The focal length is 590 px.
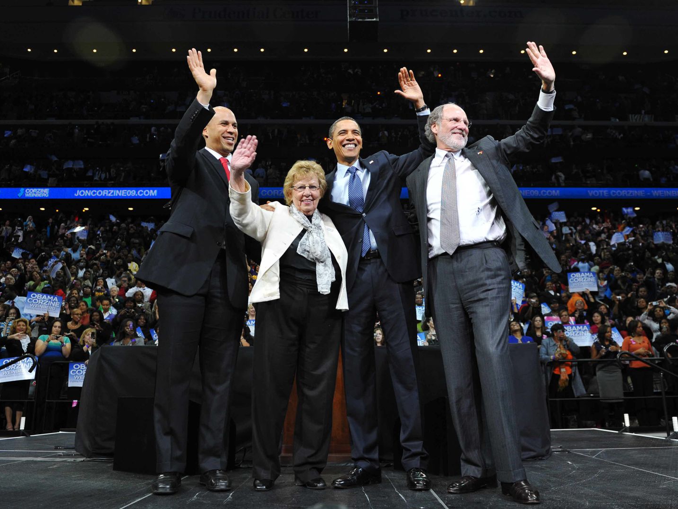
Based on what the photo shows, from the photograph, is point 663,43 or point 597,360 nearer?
point 597,360

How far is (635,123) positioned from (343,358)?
2497cm

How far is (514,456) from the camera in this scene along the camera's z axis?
8.27ft

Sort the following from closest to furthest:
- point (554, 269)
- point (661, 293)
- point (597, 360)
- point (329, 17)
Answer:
point (554, 269) → point (597, 360) → point (661, 293) → point (329, 17)

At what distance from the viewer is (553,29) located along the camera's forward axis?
24934 mm

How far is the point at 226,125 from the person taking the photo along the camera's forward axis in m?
3.20

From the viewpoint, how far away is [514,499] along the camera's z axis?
2.40m

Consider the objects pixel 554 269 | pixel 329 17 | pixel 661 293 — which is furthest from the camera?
pixel 329 17

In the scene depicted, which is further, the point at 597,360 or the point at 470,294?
the point at 597,360

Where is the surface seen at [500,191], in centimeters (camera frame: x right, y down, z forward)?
(78, -30, 286)

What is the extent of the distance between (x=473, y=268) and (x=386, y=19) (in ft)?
79.1

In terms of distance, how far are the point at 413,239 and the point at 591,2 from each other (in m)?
26.2

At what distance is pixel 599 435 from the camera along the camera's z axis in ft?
17.7

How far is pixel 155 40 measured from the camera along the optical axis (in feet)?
82.4

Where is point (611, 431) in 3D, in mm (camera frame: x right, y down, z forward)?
(2705, 1755, 5912)

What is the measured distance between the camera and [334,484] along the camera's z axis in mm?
2732

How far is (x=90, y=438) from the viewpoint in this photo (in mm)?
4110

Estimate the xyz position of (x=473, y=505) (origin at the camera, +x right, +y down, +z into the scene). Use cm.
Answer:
(52, 97, 230)

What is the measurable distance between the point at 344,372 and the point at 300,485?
22.4 inches

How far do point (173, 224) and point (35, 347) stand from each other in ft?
17.3

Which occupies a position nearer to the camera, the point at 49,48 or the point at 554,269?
the point at 554,269

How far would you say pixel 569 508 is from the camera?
2195 millimetres

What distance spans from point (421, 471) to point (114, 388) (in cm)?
244
